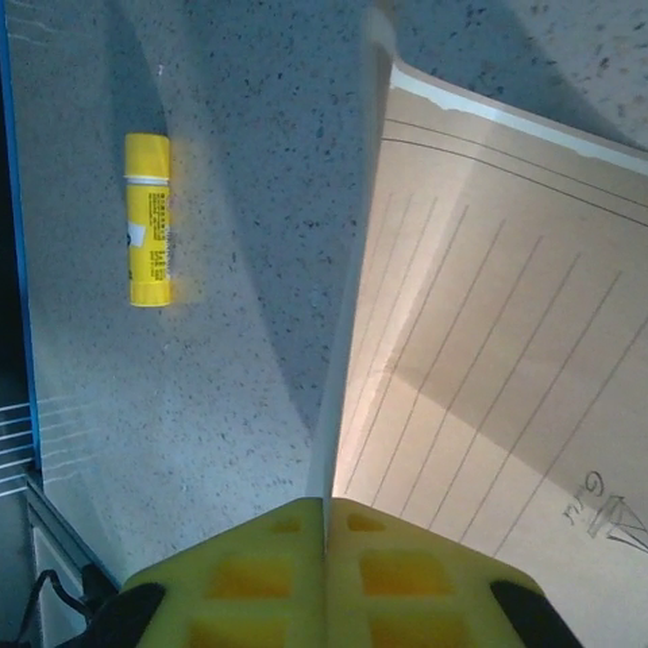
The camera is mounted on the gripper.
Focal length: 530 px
Tell me the distance from the viewpoint to the yellow glue stick. A rough figure will do. Roughly 0.30 m
More than 0.06 m wide: is that true of the yellow glue stick? True or false? False
The yellow glue stick, length end to end? A rough figure will do. Roughly 0.10 m
